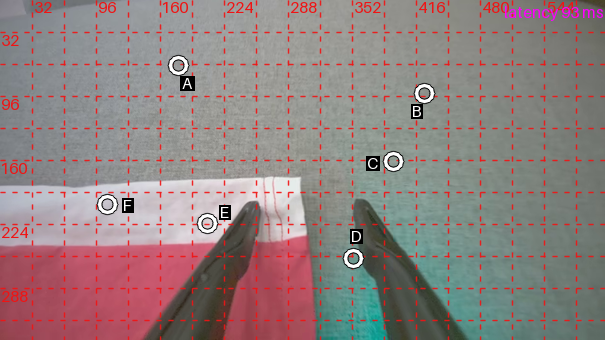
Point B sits 14.4 centimetres from the camera.
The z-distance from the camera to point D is 10.5 centimetres.
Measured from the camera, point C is 12.4 centimetres away.
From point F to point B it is 18.4 centimetres.
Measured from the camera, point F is 10.6 centimetres away.
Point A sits 15.7 centimetres from the camera.
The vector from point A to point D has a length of 16.7 centimetres.
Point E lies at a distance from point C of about 9.7 centimetres.
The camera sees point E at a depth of 10.4 centimetres.
